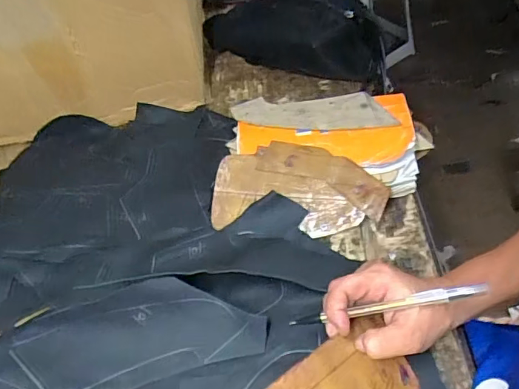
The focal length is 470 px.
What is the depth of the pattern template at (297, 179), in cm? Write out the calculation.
Edges: (213, 183), (388, 198)
Actual span ≈ 19.0 cm
Span in pixels = √((388 - 213)² + (198 - 183)²) = 176 px
Distance = focal length · actual span / span in pixels = 470 · 19.0 / 176 = 50.7 cm
